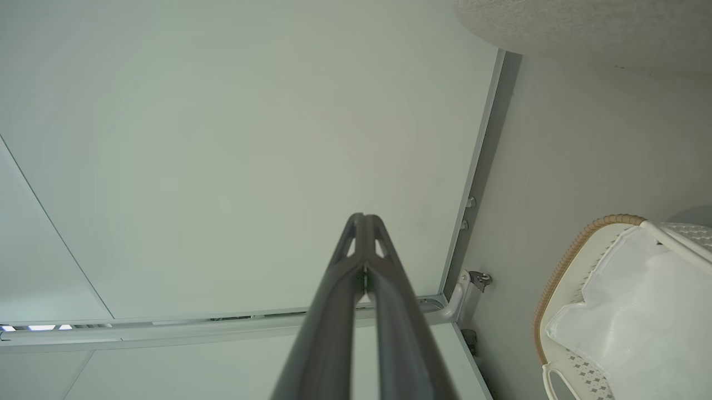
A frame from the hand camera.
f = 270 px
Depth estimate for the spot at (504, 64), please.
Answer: Roughly 68.0 cm
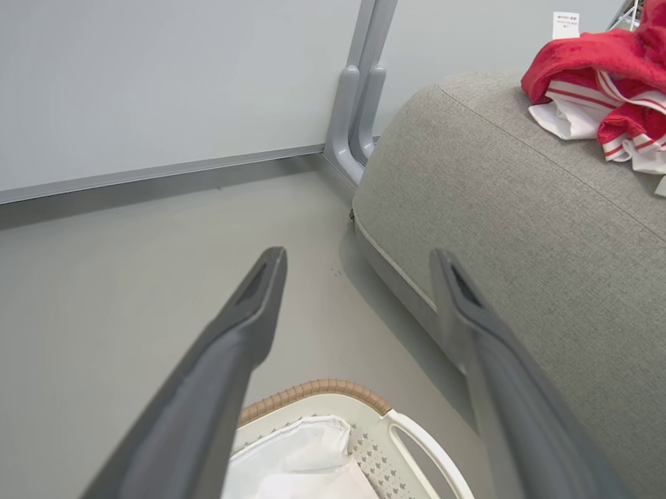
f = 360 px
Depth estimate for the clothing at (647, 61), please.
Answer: Roughly 30.0 cm
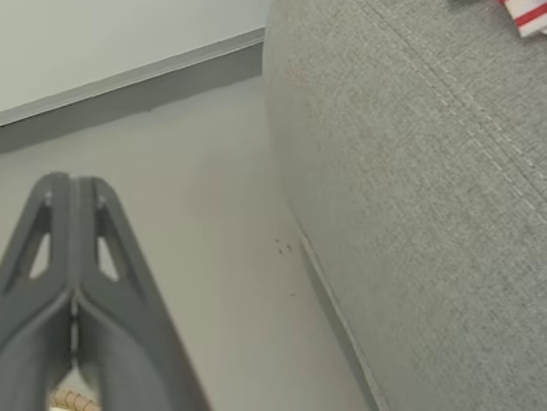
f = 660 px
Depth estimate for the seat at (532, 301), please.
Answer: Roughly 26.4 cm
